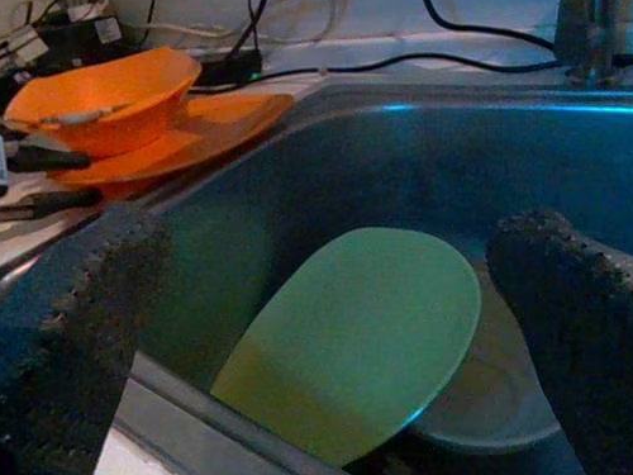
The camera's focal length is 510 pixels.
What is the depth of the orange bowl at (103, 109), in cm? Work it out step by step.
Physical size ≈ 15.6 cm
Edges: (23, 130), (187, 89)
Apparent size = sqrt((187 - 23)^2 + (130 - 89)^2) = 169 px
Depth = focal length * physical size / apparent size = 510 * 15.6 / 169 = 47.1 cm
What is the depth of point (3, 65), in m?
0.80
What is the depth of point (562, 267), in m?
0.08
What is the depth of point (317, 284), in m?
0.45
